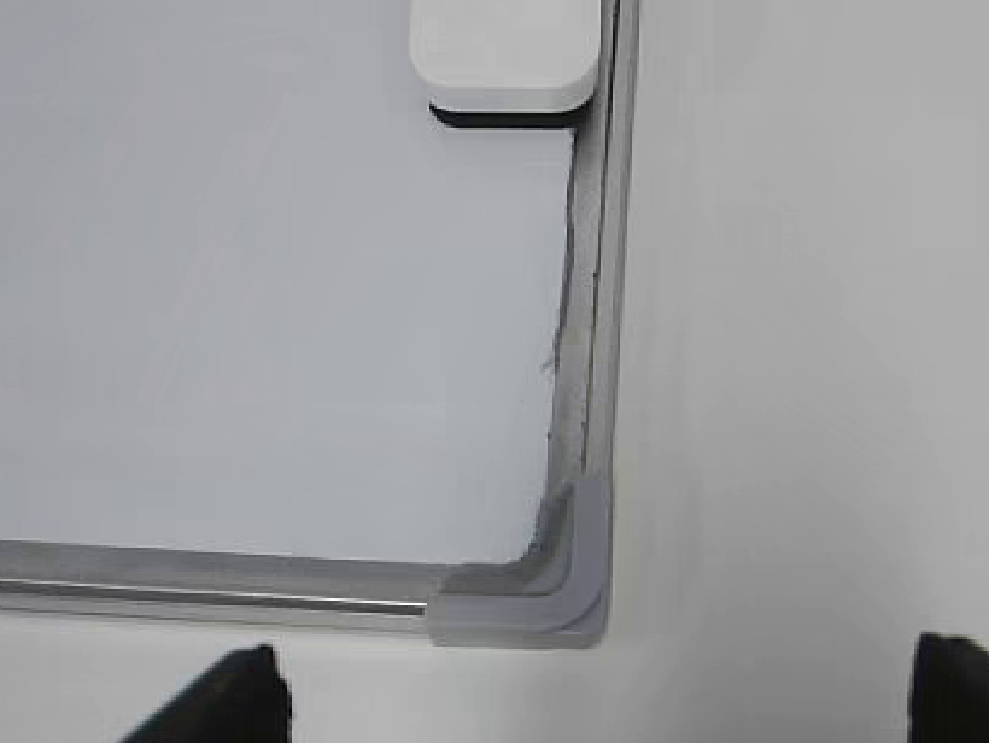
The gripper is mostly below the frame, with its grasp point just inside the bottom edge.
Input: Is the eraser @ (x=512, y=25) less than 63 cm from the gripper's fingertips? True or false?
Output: True.
